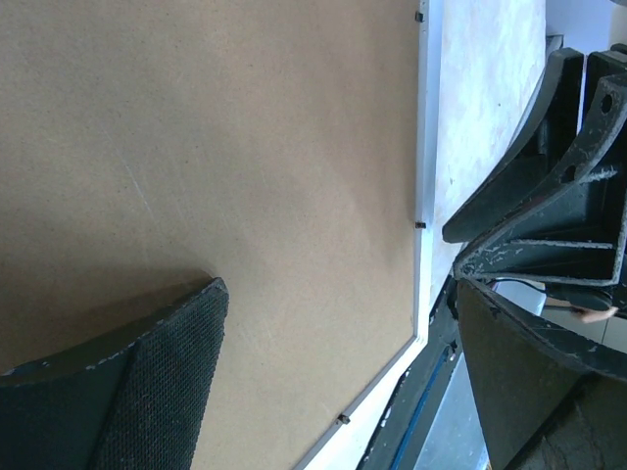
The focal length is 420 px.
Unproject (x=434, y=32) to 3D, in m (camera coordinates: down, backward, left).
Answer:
(-0.114, -0.232, -0.068)

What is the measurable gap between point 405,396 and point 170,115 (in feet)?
1.074

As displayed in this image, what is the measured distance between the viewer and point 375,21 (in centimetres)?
19.3

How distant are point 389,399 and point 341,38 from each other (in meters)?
0.288

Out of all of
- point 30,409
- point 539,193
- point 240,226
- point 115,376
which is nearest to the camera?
point 30,409

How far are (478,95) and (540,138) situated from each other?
0.509 ft

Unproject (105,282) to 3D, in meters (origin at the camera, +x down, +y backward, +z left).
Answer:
(0.013, -0.120, 0.057)

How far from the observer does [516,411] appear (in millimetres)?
95

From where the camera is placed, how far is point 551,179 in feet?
0.637

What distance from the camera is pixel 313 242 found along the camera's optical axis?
0.622 feet

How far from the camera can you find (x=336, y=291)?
214mm

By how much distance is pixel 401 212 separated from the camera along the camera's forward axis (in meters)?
0.251

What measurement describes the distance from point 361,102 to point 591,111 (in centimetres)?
10.1

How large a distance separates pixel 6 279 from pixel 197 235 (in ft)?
0.172

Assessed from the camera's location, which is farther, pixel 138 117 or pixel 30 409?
pixel 138 117

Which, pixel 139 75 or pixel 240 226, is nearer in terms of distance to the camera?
pixel 139 75

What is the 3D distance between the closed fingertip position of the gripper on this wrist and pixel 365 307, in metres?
0.098

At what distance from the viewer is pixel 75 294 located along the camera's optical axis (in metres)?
0.114

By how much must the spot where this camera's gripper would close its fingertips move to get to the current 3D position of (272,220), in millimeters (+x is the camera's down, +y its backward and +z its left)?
(-25, -18, 25)

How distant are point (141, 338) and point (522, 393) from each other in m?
0.085

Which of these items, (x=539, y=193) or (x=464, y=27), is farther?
(x=464, y=27)

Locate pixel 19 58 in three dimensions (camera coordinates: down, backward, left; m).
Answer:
(-0.038, -0.094, 0.063)

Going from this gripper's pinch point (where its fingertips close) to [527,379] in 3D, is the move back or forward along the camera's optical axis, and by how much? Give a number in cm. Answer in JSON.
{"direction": "back", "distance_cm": 5.9}

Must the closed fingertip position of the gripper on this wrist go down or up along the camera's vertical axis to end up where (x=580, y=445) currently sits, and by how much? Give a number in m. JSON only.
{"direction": "down", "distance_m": 0.017}

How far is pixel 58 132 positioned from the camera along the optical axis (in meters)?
0.103

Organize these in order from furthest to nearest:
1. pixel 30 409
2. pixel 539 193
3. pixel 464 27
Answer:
pixel 464 27, pixel 539 193, pixel 30 409

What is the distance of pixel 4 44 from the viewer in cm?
9.2
